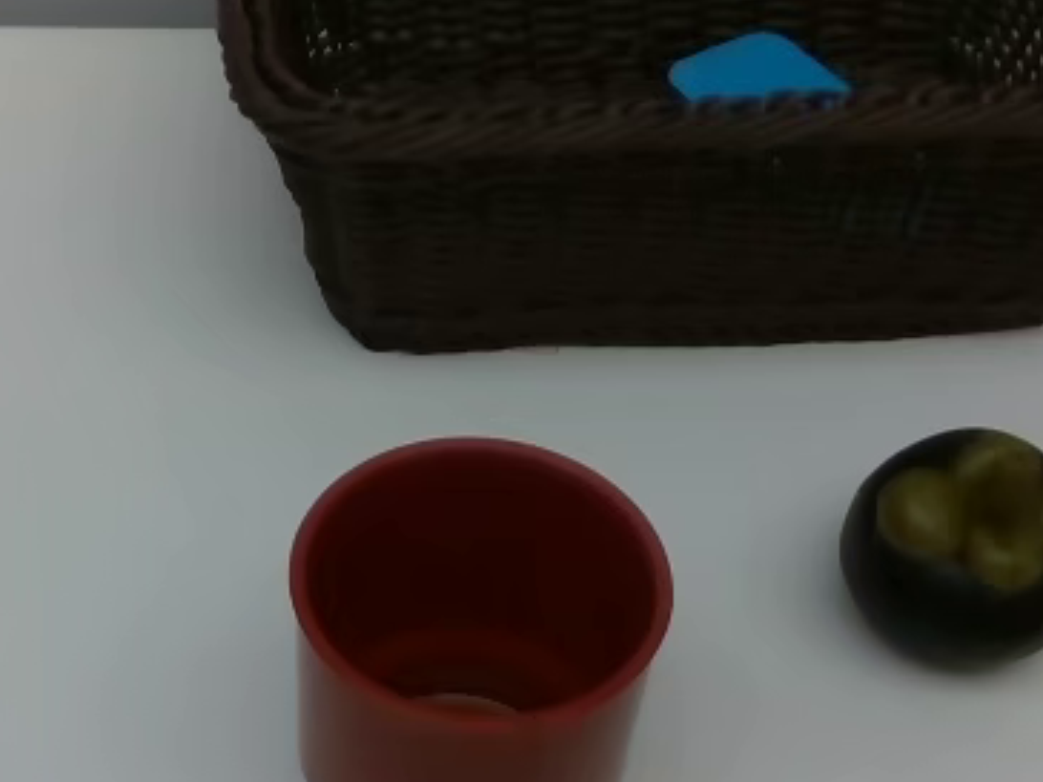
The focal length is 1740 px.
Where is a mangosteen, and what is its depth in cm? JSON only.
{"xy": [975, 545], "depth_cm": 43.0}
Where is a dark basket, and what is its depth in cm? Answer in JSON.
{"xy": [697, 224], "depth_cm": 49.1}
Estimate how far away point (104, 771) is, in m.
0.431
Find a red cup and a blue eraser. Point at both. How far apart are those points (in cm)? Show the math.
Red cup: at (482, 674), depth ≈ 43.7 cm
Blue eraser: at (755, 70), depth ≈ 59.3 cm
Offset in the image plane ≈ 22.1 cm
Depth offset = 59.3 - 43.7 = 15.6 cm
Distance = √(offset in the image plane² + depth offset²) = √(22.1² + 15.6²) = 27.1 cm
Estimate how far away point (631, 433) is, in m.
0.516
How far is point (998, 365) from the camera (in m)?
0.539
